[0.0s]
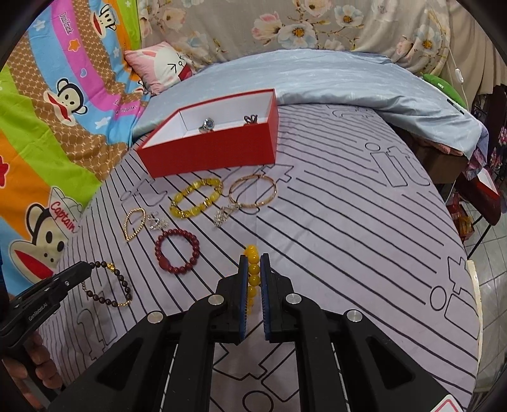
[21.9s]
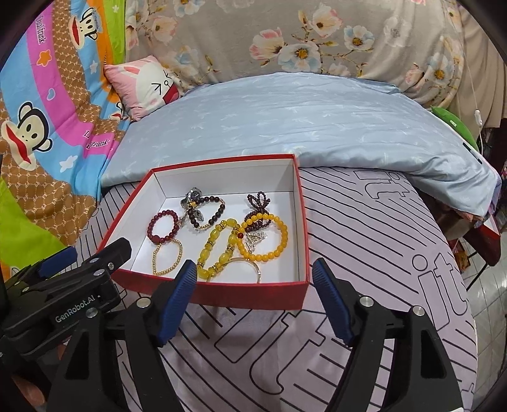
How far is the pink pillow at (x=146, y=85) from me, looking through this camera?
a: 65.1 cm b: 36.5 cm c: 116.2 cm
a
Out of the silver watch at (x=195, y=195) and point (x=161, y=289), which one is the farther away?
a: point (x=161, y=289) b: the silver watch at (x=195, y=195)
b
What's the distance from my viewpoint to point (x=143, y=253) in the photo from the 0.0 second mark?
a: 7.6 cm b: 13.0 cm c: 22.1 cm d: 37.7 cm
c
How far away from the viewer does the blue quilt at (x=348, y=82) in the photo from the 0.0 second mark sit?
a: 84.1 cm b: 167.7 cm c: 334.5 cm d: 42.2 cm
d
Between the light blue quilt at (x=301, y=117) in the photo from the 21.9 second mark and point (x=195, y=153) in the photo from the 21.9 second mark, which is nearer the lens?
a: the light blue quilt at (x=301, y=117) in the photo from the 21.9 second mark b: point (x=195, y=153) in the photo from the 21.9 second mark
b
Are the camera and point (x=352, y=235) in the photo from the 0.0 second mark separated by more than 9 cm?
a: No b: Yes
b
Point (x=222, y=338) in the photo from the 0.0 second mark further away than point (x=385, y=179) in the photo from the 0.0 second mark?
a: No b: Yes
a
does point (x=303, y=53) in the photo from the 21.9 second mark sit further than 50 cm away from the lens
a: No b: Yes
b
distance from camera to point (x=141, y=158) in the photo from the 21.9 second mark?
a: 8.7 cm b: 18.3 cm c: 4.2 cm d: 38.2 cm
d
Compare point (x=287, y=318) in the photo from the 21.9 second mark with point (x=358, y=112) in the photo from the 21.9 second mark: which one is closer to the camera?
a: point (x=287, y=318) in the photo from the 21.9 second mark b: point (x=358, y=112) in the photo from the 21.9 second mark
a
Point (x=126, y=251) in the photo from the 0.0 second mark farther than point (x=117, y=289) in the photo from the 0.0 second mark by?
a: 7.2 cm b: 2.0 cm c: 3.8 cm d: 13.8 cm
c
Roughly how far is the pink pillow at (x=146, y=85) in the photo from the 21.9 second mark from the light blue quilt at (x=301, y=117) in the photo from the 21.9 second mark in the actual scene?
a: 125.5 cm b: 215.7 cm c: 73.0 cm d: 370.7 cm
c
